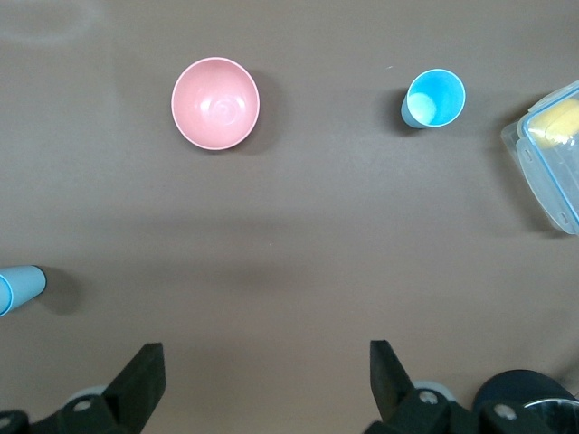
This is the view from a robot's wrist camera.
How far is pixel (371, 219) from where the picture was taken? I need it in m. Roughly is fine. I'd say 0.57 m.
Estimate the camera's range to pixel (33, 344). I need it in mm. Roughly 644 mm.
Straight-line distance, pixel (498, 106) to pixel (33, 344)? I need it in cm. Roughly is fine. 90 cm
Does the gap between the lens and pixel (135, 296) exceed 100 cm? no
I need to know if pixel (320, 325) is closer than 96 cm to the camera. yes
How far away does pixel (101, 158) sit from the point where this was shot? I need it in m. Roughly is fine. Its depth is about 0.60 m.
